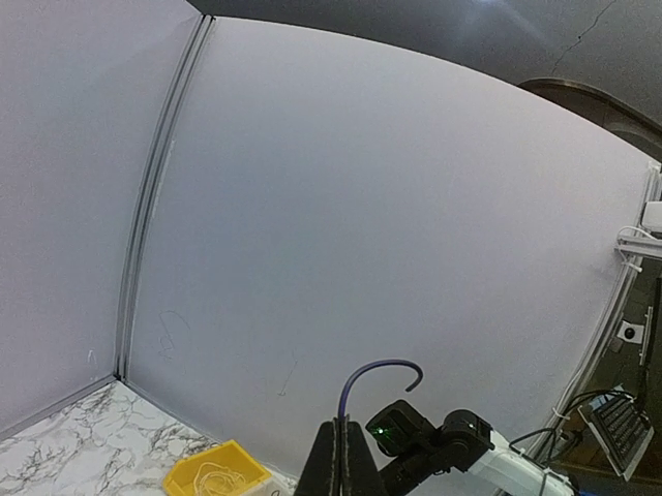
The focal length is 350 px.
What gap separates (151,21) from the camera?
0.53m

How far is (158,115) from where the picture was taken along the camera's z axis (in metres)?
0.68

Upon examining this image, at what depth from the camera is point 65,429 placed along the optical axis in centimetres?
52.6

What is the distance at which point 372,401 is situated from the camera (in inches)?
26.50

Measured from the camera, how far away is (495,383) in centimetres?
61.8

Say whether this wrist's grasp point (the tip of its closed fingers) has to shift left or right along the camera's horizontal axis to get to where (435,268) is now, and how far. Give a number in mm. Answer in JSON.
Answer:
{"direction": "right", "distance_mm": 180}

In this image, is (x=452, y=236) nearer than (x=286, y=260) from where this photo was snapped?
Yes

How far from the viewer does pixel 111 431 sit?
590 millimetres

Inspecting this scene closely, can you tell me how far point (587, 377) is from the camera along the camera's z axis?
0.56 metres

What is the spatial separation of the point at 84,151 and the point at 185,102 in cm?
26.8

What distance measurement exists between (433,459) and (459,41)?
2.12 meters

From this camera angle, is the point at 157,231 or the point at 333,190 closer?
the point at 333,190

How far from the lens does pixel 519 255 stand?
58.8 centimetres

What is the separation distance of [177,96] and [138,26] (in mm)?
197

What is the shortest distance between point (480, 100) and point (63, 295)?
3.001 feet

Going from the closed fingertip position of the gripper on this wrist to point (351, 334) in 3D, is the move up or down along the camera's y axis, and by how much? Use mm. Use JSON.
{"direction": "down", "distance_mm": 101}

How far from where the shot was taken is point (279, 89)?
651mm

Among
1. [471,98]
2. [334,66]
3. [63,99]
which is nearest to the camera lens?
[63,99]

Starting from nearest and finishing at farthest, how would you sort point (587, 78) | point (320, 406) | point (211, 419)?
point (320, 406), point (211, 419), point (587, 78)

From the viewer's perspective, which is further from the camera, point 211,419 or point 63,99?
point 211,419

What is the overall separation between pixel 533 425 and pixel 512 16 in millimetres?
1968

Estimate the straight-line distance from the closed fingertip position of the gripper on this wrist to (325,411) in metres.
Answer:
0.67

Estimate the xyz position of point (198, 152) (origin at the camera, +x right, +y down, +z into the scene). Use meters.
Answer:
(-0.305, -0.225, 0.703)

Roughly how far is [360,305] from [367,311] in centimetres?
1.8

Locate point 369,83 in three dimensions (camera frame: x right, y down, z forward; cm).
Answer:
(6.2, -33.0, 61.3)

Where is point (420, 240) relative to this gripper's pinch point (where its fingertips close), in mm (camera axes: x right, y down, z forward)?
(150, -80, 532)

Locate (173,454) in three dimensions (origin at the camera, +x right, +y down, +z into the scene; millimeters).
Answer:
(-355, 431, 615)
